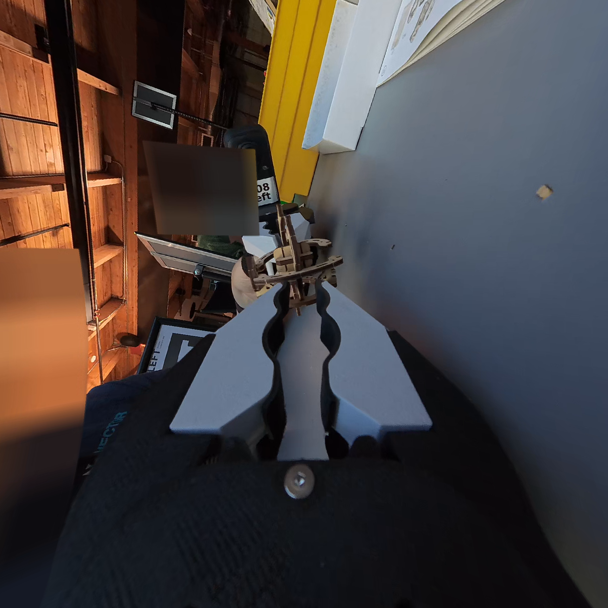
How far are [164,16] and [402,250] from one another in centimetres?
562.4

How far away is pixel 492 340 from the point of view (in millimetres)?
77

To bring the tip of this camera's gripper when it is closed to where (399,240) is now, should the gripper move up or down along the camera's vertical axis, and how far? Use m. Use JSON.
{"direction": "up", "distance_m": 0.021}

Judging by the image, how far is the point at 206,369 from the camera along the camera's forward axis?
0.262ft

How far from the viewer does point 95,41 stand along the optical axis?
3.534 meters

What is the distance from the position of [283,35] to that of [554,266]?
1.491 ft

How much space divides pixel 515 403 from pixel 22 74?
15.247ft

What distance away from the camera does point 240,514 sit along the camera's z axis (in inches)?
1.81

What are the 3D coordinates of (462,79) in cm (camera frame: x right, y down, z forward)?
(7.0, -9.9, 11.3)

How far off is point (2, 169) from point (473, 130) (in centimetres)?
430.3

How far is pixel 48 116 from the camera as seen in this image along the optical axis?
3.062 m

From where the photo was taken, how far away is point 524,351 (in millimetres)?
68

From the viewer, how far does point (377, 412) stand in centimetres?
6.7

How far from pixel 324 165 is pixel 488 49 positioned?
0.950 feet

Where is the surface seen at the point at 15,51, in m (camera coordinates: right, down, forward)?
(-2.652, -2.323, 2.344)

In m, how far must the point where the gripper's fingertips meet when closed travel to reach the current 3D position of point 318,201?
0.252

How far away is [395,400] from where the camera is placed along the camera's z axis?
7.0 centimetres

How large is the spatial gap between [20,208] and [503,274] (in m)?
4.516

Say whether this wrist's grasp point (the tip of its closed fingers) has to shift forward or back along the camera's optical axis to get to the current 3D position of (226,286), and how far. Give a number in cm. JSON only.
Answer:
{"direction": "forward", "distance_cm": 132.9}

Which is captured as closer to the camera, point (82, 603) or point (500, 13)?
point (82, 603)

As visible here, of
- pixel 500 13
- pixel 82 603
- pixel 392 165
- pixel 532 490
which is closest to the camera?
pixel 82 603

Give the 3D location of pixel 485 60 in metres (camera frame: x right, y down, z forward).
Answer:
(0.072, -0.097, 0.102)

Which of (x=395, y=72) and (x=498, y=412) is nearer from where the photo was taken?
(x=498, y=412)

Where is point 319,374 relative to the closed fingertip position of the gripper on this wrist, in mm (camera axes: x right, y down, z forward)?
(15, 74, 69)

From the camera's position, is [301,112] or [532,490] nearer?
[532,490]

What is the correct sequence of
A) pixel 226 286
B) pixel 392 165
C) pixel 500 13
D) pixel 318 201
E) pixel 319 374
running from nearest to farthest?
1. pixel 500 13
2. pixel 392 165
3. pixel 319 374
4. pixel 318 201
5. pixel 226 286

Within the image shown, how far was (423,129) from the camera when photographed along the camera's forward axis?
137 mm
